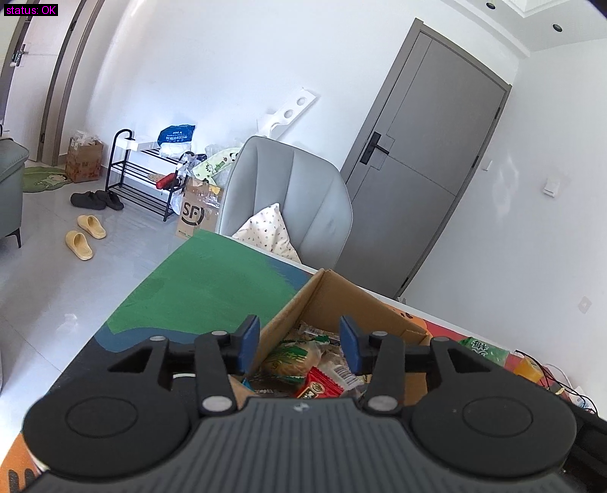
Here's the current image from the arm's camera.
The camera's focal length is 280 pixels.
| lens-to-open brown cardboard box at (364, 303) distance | 31.0 centimeters |
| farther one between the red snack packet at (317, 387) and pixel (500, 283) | pixel (500, 283) |
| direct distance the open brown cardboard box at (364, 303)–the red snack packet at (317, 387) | 12.5 centimeters |
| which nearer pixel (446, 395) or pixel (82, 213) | pixel (446, 395) |
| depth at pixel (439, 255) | 176.9 centimeters |
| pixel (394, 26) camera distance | 130.3 centimeters |
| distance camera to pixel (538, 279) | 86.8 centimeters |
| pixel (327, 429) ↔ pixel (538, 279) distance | 129.0 centimeters |
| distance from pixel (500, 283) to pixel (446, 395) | 140.7 centimeters |
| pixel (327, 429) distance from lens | 5.1 centimeters |
